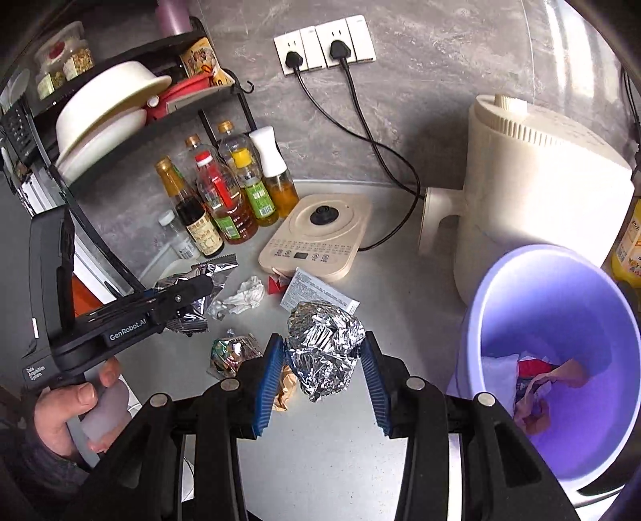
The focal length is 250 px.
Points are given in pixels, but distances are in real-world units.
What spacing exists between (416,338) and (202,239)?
1.467ft

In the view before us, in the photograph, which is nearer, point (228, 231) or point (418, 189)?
point (418, 189)

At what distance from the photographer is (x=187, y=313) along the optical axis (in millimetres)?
172

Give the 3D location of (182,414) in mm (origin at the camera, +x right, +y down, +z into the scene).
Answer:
(-47, 48, 65)

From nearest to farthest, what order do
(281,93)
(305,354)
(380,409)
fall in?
(380,409) → (305,354) → (281,93)

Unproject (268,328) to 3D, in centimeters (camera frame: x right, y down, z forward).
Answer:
(-7.9, 8.1, 36.0)

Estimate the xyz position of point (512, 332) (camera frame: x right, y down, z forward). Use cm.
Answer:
(21.6, 6.4, 21.0)

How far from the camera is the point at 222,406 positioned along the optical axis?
2.56 inches

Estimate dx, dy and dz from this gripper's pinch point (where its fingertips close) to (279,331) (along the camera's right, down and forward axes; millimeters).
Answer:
(-61, 46, 223)

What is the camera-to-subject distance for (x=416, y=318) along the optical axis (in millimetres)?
312

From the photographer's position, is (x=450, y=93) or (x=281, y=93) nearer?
(x=450, y=93)

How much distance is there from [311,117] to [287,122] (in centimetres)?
6.0

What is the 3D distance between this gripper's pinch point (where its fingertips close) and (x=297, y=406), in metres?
0.192

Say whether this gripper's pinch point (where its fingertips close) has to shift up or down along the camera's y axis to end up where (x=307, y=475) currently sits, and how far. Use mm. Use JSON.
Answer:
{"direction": "down", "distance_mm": 190}

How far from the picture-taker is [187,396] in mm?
307

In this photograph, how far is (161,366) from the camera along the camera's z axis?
35.4 cm

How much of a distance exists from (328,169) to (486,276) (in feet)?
1.397

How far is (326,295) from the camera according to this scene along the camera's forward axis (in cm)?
32.2

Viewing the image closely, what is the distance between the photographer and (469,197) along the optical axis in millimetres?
230

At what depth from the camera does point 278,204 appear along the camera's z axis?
0.525 meters

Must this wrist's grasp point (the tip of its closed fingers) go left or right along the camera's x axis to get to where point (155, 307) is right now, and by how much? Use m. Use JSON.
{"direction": "left", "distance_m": 0.097}

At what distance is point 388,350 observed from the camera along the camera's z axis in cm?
29.4

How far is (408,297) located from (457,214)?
13.5 cm

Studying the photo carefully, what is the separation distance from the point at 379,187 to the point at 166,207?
0.483 meters

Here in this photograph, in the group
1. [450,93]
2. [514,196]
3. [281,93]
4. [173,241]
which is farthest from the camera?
[173,241]

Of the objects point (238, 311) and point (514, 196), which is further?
point (238, 311)

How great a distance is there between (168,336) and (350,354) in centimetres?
42.5
